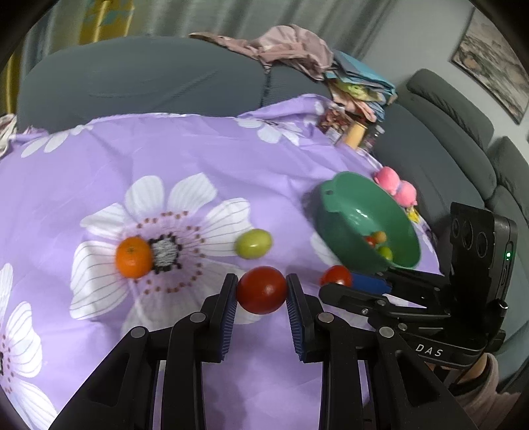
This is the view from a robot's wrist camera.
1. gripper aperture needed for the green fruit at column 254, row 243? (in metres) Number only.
0.047
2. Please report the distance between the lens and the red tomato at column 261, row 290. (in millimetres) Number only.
102
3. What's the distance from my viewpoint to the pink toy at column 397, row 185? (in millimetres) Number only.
568
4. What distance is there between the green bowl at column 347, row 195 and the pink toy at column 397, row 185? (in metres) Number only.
0.357
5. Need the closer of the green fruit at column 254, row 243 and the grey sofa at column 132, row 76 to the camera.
green fruit
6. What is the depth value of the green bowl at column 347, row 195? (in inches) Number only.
14.5
